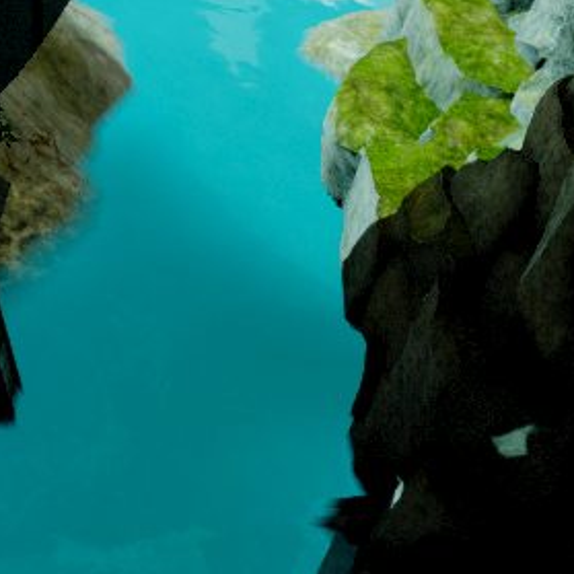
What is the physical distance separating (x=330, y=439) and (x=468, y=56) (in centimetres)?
644

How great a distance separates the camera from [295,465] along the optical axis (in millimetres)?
9512

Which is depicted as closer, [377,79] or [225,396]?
[225,396]

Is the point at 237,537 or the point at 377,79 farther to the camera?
the point at 377,79

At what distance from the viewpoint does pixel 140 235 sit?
12.0 m

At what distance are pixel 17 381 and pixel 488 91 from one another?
26.1 ft

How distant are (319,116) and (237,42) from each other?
2.83m

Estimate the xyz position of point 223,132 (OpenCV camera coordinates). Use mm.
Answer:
(-1156, -3007, 15066)

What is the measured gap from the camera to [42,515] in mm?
8419

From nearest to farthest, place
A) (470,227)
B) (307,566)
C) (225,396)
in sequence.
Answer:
(470,227), (307,566), (225,396)

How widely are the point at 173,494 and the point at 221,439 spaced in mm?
1102

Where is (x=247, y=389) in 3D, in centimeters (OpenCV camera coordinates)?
(-58, 163, 1040)

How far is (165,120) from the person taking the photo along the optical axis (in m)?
14.8

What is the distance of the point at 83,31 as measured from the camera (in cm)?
1397

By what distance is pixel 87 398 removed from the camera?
9.70 metres

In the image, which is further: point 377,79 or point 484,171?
point 377,79

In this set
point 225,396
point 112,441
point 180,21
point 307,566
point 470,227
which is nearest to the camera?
point 470,227

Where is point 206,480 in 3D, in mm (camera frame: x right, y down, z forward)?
(-1099, 2690, 9145)

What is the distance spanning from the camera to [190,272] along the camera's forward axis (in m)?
11.8

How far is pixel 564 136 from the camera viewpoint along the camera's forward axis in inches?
244

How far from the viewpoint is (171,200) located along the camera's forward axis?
13019 millimetres

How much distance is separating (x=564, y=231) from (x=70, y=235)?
8.36 metres

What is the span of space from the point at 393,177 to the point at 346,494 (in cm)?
453
